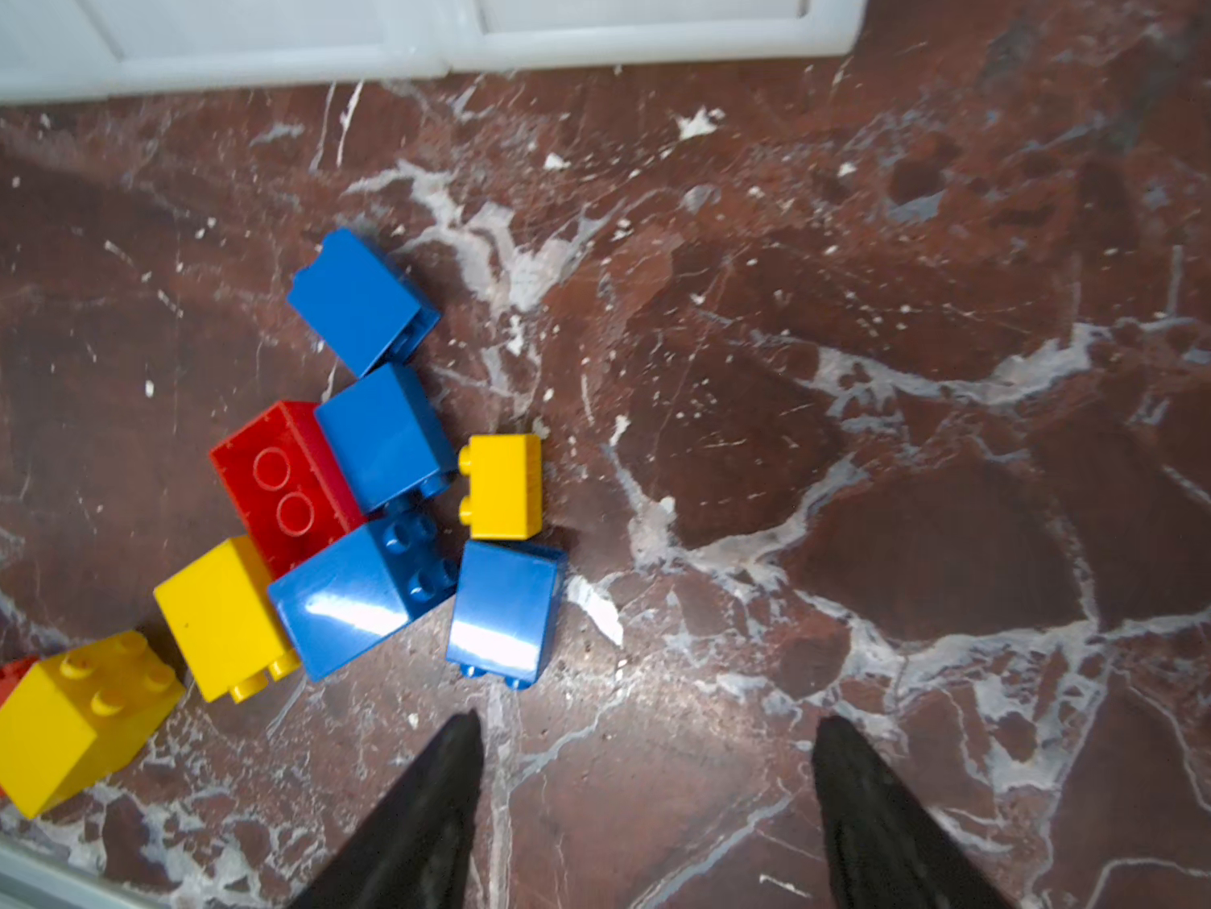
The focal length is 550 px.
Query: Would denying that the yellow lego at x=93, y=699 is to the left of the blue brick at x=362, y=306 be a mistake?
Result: yes
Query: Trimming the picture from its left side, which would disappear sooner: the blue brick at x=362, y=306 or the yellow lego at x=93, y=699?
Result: the yellow lego
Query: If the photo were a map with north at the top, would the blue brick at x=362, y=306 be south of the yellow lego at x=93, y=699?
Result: no
